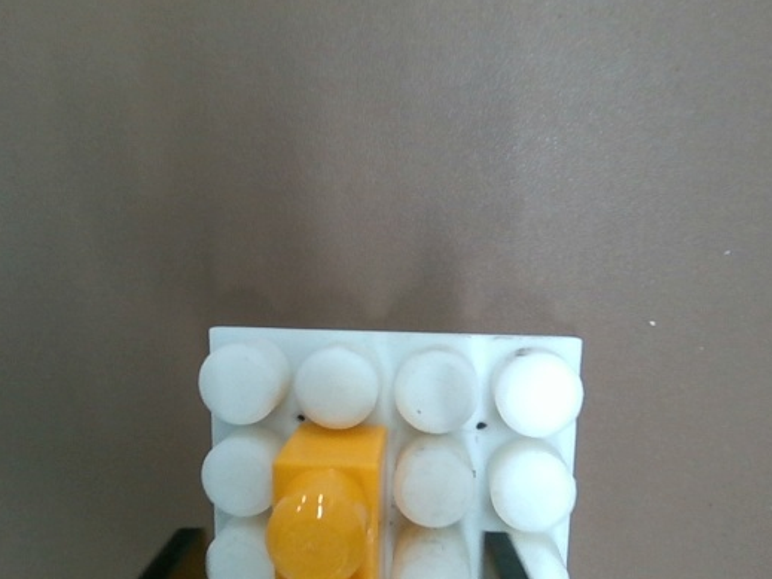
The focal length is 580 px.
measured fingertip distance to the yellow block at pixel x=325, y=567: 3.2 cm.
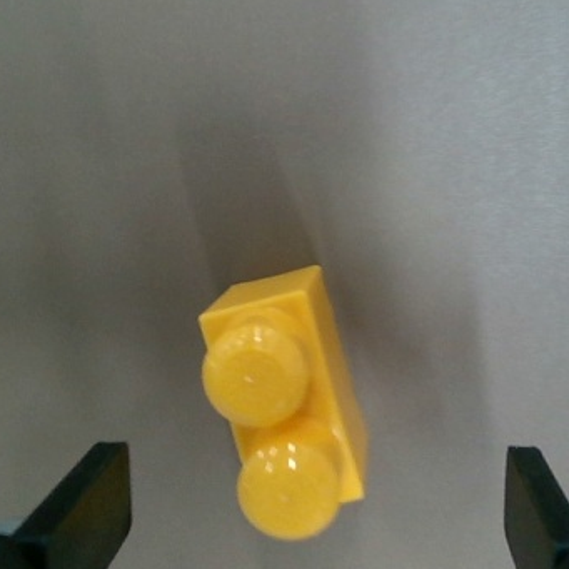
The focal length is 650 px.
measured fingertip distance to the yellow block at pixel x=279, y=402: 2.0 cm.
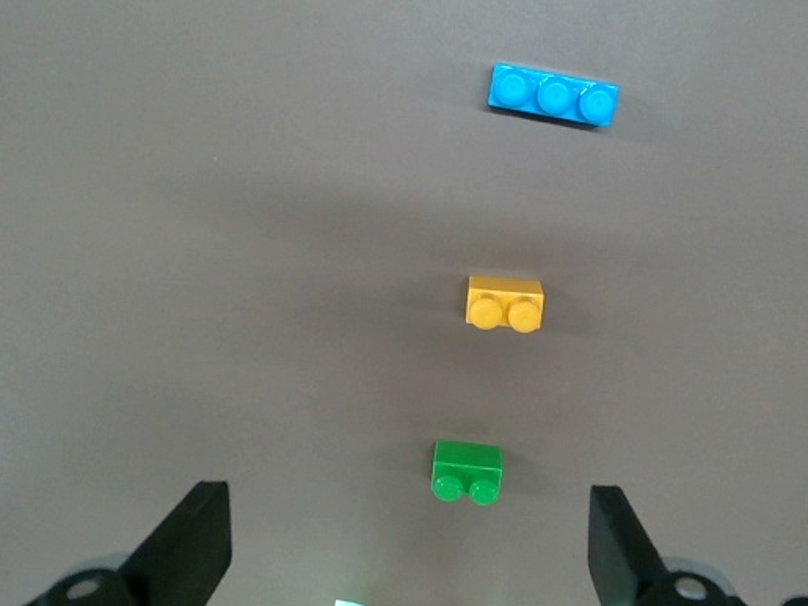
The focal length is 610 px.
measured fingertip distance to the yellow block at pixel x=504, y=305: 34.0 cm.
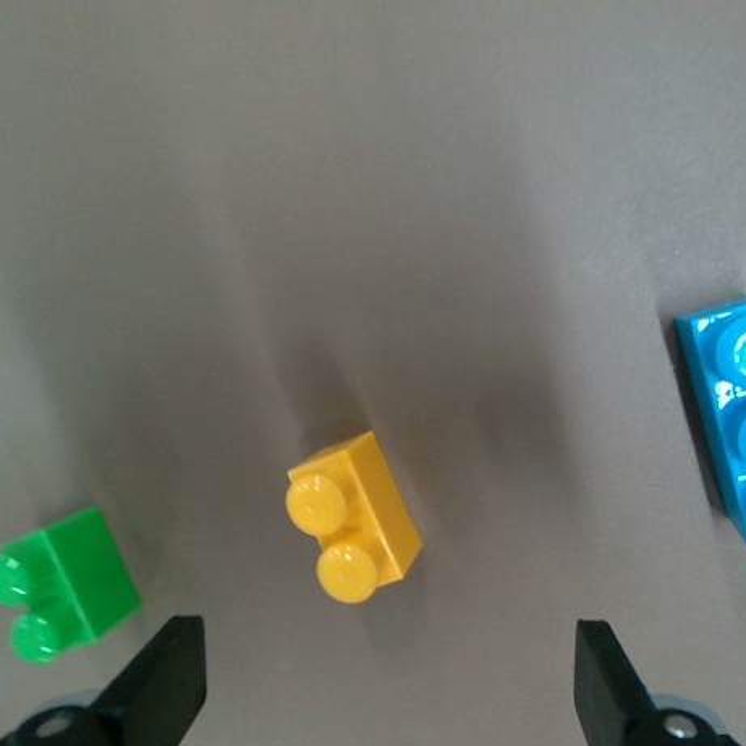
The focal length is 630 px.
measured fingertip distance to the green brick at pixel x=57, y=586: 23.8 cm.
